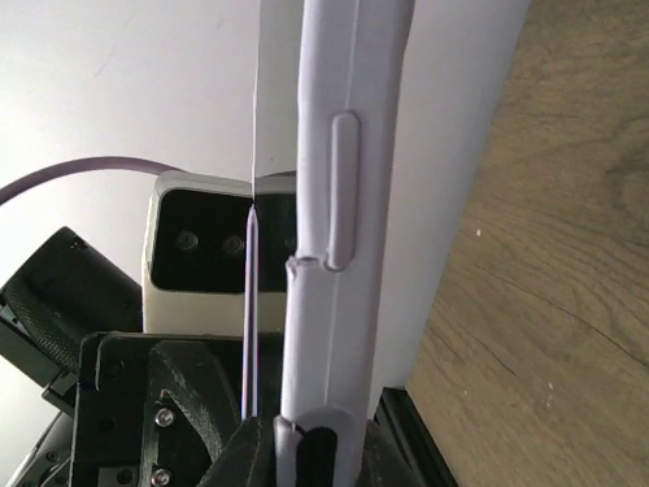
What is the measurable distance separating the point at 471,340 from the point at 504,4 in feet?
1.229

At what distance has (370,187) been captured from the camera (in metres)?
0.064

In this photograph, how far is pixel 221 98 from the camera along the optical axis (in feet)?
1.837

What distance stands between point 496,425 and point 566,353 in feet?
0.312

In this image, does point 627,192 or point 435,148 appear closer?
point 627,192

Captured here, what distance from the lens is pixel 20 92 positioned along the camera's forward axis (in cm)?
52.3

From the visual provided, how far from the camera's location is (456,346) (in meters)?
0.499

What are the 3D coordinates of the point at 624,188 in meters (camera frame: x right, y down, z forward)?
(0.190, -0.034, 0.329)

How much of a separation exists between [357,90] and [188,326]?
154 millimetres

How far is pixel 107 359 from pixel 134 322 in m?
0.076

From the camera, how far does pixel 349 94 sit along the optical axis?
61 millimetres

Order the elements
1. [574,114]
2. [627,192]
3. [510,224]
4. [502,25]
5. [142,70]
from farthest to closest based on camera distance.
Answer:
1. [502,25]
2. [142,70]
3. [510,224]
4. [574,114]
5. [627,192]

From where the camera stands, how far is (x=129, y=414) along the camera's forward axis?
0.183 meters

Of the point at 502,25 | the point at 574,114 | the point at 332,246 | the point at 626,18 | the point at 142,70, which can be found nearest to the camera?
the point at 332,246

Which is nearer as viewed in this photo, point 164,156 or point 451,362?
point 451,362

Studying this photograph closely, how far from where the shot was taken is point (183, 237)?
7.45 inches

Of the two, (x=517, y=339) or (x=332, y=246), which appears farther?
(x=517, y=339)

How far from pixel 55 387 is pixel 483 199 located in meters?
0.416

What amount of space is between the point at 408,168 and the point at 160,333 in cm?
46.3

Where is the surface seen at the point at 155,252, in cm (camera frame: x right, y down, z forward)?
(-6.4, 0.3, 18.8)

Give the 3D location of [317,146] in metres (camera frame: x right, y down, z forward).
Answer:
(-0.001, -0.012, 0.063)

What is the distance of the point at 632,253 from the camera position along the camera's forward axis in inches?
12.21

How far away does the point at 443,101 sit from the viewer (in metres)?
0.595
